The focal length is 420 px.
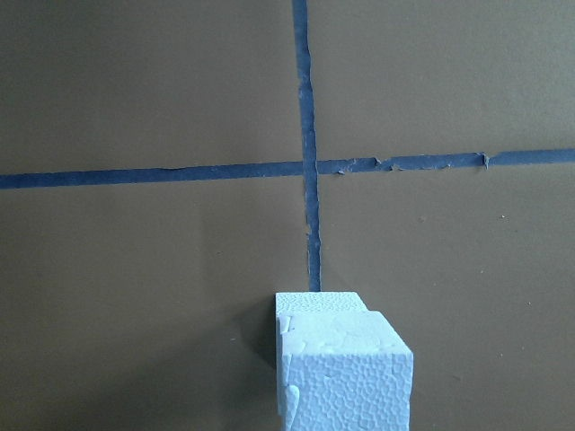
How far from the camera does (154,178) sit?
294mm

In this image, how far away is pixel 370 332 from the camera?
21.8 centimetres

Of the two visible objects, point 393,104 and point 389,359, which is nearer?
point 389,359

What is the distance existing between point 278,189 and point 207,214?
0.174 ft

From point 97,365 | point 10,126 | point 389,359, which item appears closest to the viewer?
point 389,359

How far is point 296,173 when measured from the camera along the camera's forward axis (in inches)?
11.71

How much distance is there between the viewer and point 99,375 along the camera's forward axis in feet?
1.01

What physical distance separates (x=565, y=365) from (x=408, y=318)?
130 mm

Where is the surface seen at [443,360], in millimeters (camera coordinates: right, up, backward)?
(118, -108, -316)

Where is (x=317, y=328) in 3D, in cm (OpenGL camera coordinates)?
(1.6, -5.9, -22.2)

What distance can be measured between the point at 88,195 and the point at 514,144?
0.31 m

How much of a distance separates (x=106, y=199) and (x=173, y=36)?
12.2 cm

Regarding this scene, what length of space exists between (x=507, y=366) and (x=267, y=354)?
18.3cm

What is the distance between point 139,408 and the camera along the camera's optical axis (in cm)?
31.2

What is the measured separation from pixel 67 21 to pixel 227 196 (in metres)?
0.16

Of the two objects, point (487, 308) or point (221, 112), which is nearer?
point (221, 112)

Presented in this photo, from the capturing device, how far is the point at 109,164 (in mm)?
292

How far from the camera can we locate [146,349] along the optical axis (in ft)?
1.01

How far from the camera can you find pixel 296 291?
30.6cm

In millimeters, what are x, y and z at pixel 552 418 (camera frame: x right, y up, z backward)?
(206, -157, -324)

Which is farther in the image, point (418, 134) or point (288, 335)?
point (418, 134)

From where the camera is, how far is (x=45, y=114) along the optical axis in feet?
0.94

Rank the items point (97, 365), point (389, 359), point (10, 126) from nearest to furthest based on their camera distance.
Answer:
point (389, 359) < point (10, 126) < point (97, 365)
